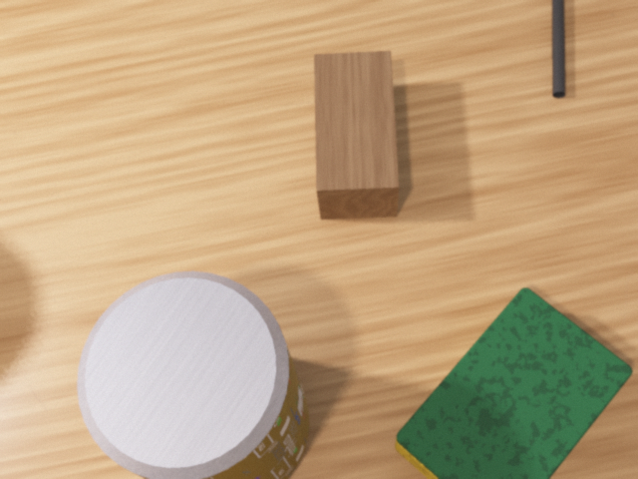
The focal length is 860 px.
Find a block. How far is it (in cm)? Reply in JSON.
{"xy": [355, 136], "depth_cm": 41.0}
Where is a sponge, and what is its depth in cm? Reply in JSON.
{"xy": [514, 398], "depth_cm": 36.3}
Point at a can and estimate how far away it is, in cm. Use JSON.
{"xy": [192, 382], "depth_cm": 29.2}
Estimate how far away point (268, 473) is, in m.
0.337
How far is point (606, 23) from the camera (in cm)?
46.6
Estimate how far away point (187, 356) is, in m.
0.296
